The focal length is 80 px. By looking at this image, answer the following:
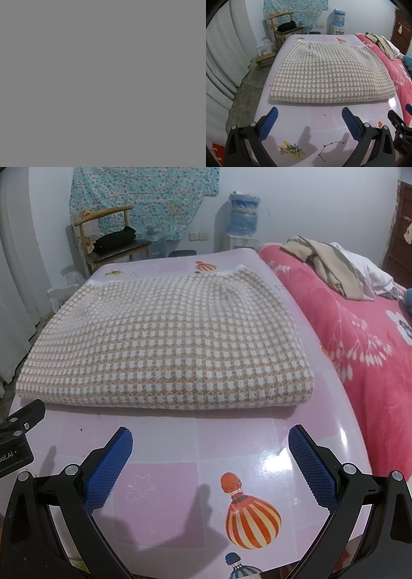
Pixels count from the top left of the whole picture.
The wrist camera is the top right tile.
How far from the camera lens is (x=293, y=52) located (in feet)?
0.903

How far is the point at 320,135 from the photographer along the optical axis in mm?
158

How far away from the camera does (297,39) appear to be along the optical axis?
456 millimetres

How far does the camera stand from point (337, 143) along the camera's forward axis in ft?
0.463

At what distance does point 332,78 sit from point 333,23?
1.592m

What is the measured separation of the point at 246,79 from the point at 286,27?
0.967 meters

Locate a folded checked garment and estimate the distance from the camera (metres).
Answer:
[329, 75], 0.202 metres

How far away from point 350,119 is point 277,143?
0.178 metres

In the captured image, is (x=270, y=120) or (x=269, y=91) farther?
(x=269, y=91)

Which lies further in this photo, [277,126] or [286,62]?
[286,62]

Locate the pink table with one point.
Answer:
(322, 128)

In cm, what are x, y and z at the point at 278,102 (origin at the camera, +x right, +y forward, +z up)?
(-8.9, 21.3, -4.7)

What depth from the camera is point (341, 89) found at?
0.187 meters

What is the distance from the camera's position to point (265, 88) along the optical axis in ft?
0.818

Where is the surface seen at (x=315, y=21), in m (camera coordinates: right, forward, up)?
(0.138, 1.177, 1.290)

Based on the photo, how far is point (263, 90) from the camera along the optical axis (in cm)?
24.8

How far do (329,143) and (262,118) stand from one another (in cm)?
15.7

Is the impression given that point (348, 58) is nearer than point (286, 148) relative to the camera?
No

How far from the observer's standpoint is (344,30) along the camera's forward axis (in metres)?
1.172

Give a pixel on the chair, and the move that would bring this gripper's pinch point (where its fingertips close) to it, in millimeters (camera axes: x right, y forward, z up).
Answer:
(281, 32), offset (-356, 687, 740)
